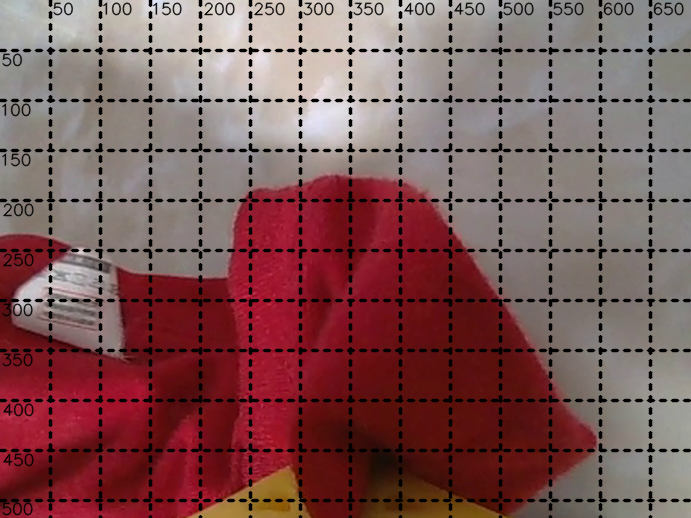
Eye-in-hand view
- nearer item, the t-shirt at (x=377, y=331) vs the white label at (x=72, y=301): the t-shirt
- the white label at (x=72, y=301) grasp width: 22 mm
